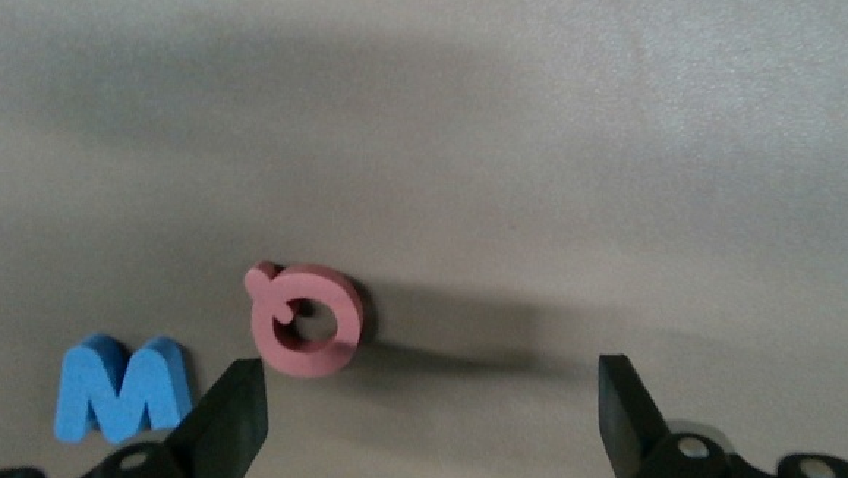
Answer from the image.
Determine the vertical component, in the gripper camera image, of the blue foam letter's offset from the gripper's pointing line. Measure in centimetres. 1.3 cm down.
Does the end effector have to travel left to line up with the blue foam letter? Yes.
